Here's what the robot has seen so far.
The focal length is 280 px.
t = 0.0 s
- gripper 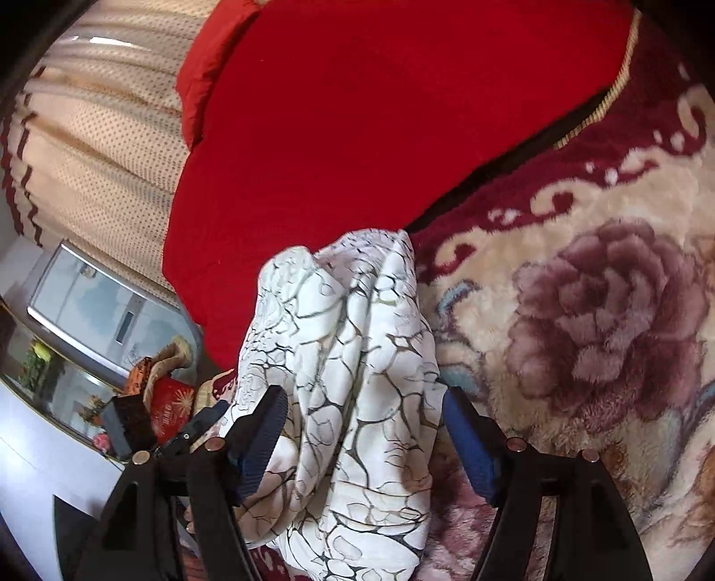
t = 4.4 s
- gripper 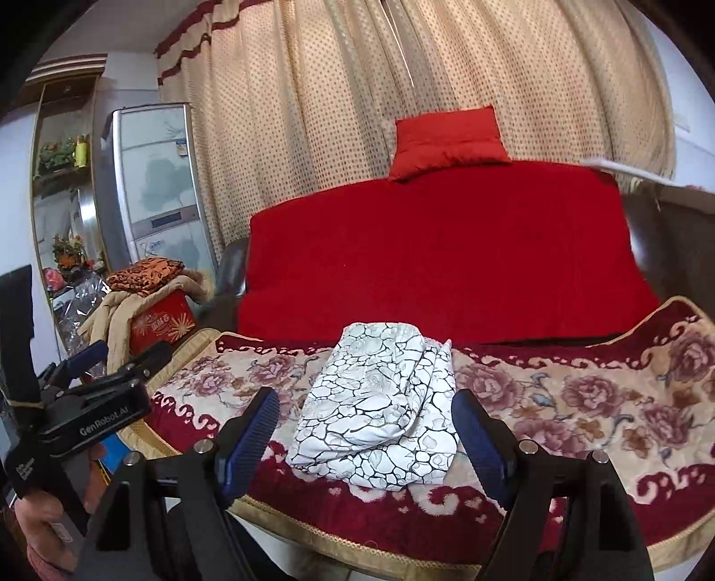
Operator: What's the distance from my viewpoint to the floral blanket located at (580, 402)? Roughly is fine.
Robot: From the look of it, the floral blanket located at (580, 402) is 35cm from the camera.
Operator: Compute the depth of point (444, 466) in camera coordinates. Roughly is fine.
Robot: The camera sees point (444, 466) at a depth of 30cm.
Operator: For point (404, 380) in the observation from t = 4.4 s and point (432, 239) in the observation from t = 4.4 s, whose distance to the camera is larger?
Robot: When point (404, 380) in the observation from t = 4.4 s and point (432, 239) in the observation from t = 4.4 s are compared by camera distance, the farther is point (432, 239) in the observation from t = 4.4 s.
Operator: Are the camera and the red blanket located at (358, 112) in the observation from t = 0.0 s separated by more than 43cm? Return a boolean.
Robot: False
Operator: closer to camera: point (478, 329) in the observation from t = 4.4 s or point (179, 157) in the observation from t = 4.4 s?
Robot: Comparing point (478, 329) in the observation from t = 4.4 s and point (179, 157) in the observation from t = 4.4 s, the smaller distance from the camera belongs to point (478, 329) in the observation from t = 4.4 s.
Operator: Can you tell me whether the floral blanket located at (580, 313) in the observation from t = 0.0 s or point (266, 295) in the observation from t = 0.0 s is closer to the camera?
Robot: For the floral blanket located at (580, 313) in the observation from t = 0.0 s versus point (266, 295) in the observation from t = 0.0 s, closer to the camera is the floral blanket located at (580, 313) in the observation from t = 0.0 s.
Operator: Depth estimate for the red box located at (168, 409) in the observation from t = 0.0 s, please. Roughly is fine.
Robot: The distance from the camera to the red box located at (168, 409) in the observation from t = 0.0 s comes out to 85cm.
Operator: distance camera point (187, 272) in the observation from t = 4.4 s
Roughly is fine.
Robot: The distance from the camera to point (187, 272) in the observation from t = 4.4 s comes out to 96cm.
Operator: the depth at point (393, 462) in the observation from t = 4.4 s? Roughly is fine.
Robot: The picture puts point (393, 462) in the observation from t = 4.4 s at a depth of 31cm.
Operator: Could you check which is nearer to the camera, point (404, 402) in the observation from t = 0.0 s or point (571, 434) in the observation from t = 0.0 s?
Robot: In the depth comparison of point (404, 402) in the observation from t = 0.0 s and point (571, 434) in the observation from t = 0.0 s, the closer one is point (571, 434) in the observation from t = 0.0 s.
